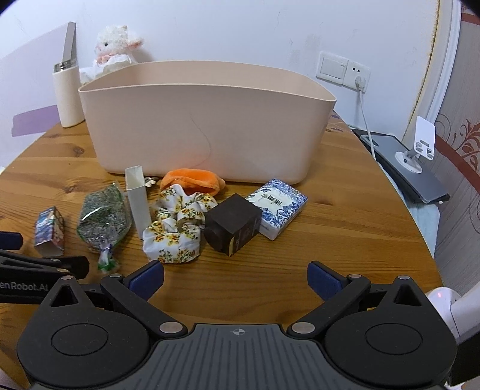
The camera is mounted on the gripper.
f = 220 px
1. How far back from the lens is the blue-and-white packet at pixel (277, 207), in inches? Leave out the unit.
8.3
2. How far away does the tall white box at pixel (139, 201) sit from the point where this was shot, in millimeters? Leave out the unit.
166
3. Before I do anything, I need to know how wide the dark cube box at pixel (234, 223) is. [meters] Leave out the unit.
0.052
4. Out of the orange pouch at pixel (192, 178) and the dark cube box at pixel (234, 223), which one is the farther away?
orange pouch
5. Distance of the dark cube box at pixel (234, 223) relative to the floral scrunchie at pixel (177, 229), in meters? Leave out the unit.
0.050
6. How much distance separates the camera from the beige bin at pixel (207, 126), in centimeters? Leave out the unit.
20.4
